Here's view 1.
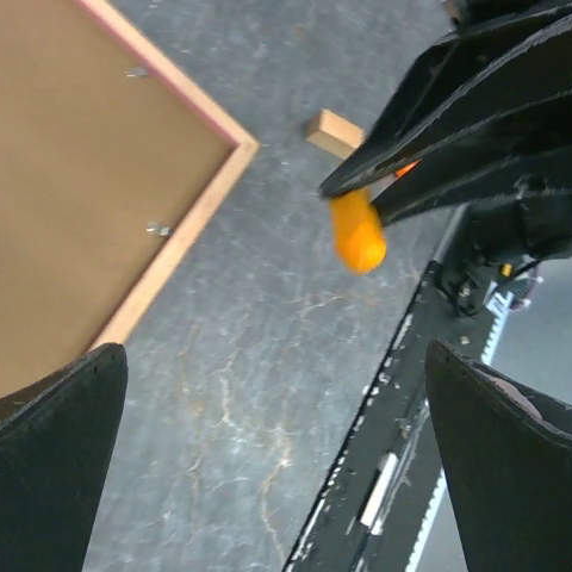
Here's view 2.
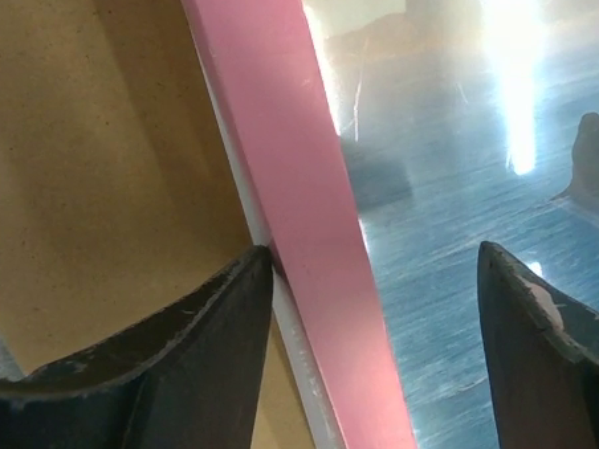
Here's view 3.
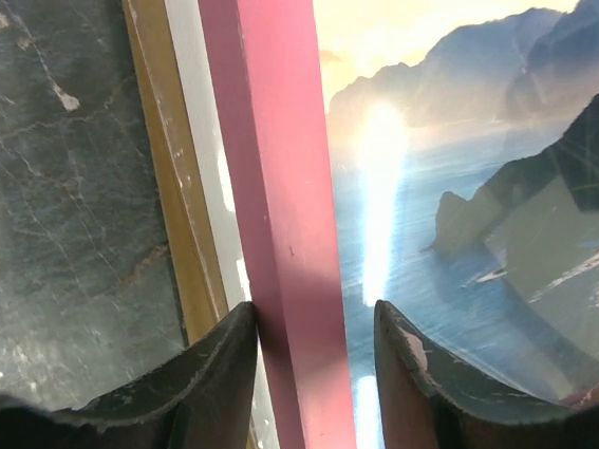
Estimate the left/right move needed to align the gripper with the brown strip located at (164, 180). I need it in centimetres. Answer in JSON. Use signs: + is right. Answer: {"right_cm": -5.1}
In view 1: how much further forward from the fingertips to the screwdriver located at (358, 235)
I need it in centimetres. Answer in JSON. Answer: {"result_cm": 5.0}
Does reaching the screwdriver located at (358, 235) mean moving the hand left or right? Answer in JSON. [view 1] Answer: {"result": "right"}
